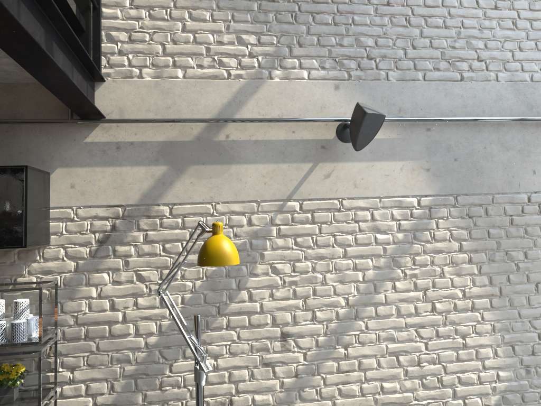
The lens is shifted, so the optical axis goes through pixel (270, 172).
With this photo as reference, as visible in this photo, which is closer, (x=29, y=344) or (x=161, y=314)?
(x=29, y=344)

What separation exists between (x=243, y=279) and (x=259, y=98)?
1155mm

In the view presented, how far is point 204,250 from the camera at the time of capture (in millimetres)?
2153

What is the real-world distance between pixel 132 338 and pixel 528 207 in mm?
2742

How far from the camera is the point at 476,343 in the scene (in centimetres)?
308

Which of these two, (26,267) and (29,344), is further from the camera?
(26,267)

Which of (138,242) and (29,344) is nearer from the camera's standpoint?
(29,344)

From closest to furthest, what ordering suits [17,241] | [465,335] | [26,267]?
[17,241] < [26,267] < [465,335]

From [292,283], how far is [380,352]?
28.3 inches

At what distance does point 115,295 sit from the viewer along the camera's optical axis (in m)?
2.77

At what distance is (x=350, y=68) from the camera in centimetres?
314

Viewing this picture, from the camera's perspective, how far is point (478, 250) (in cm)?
315

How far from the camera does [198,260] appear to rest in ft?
7.10

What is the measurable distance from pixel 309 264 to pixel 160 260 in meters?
0.92

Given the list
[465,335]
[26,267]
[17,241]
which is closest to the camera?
[17,241]

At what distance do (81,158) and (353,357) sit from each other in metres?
2.08

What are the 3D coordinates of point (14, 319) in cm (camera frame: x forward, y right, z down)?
(248, -136, 78)

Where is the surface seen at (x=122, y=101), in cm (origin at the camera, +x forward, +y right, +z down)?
(289, -91, -44)

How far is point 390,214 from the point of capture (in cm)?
308

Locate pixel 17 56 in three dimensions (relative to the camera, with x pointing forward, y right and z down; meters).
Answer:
(1.77, -0.96, -0.44)

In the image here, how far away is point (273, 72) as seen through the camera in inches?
120

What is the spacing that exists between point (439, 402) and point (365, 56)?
7.56 ft

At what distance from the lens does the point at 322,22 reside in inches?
124
